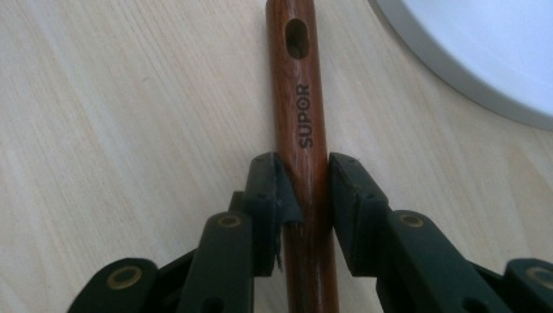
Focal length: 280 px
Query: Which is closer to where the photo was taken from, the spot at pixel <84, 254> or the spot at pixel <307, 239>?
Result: Between the spot at pixel <84, 254> and the spot at pixel <307, 239>, the one more in the foreground is the spot at pixel <307, 239>.
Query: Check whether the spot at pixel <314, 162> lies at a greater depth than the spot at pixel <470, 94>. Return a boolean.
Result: false
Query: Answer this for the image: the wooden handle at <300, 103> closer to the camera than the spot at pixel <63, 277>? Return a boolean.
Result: true
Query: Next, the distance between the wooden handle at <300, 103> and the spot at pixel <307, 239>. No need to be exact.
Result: Measured point to point, the wooden handle at <300, 103> and the spot at pixel <307, 239> are 0.04 m apart.
